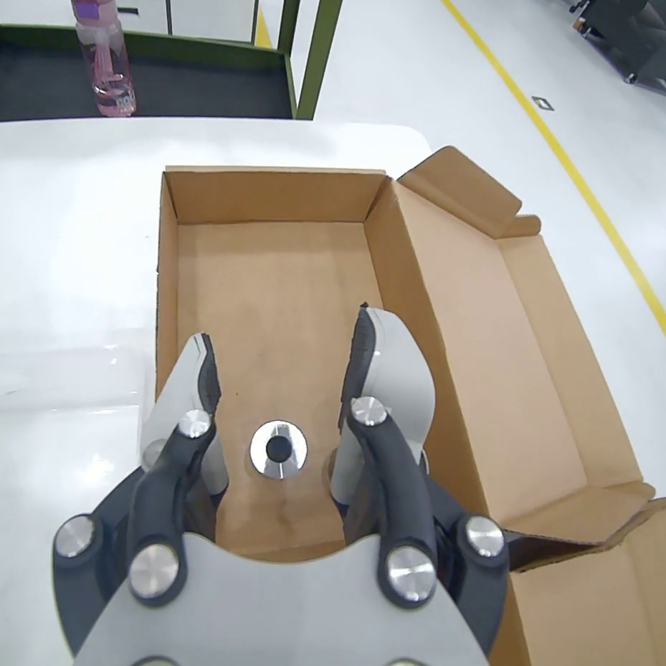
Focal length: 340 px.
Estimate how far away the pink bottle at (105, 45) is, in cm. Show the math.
Physical size ~ 7.5 cm
Edge pixels: (81, 51), (124, 41)
Size in pixels = sqrt((124 - 81)**2 + (51 - 41)**2) = 44 px
Depth = focal length * physical size / size in pixels = 340 * 7.5 / 44 = 58.0 cm
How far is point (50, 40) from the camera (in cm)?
69.1
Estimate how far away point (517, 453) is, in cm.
26.3
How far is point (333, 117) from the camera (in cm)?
143.2
